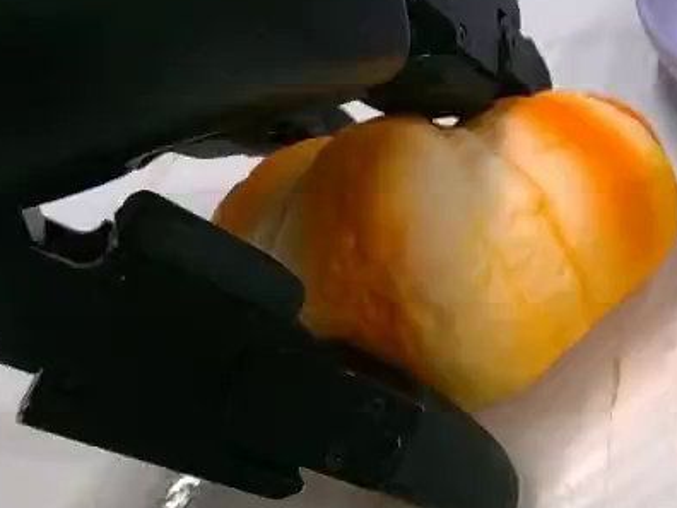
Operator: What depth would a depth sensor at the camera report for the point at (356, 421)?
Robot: 9.0 centimeters.
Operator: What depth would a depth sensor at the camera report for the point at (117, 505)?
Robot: 14.9 centimeters.
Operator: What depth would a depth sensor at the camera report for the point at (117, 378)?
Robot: 8.3 centimeters.
